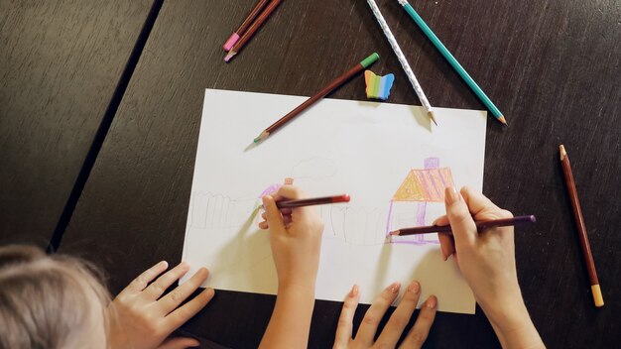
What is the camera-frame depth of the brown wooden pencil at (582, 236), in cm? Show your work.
Edge pixels: (560, 144), (600, 307)
True span parallel to the image plane ≈ 22.4 cm
Apparent span = √((600 - 560)² + (307 - 144)²) = 168 px
Focal length ≈ 460 px
Distance from the camera = focal length · true span / apparent span = 460 · 22.4 / 168 = 61.3 cm
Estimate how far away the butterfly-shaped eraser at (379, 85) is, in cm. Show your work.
Edge pixels: (364, 78), (395, 78)
True span parallel to the image plane ≈ 4.4 cm
Apparent span = 395 - 364 = 31 px
Distance from the camera = focal length · true span / apparent span = 460 · 4.4 / 31 = 65.3 cm
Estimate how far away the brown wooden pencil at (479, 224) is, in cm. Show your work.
Edge pixels: (389, 234), (536, 219)
True span parallel to the image plane ≈ 18.6 cm
Apparent span = √((536 - 389)² + (234 - 219)²) = 148 px
Distance from the camera = focal length · true span / apparent span = 460 · 18.6 / 148 = 57.8 cm
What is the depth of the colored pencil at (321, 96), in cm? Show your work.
Edge pixels: (253, 142), (378, 54)
True span parallel to the image plane ≈ 22.0 cm
Apparent span = √((378 - 253)² + (142 - 54)²) = 153 px
Distance from the camera = focal length · true span / apparent span = 460 · 22.0 / 153 = 66.1 cm
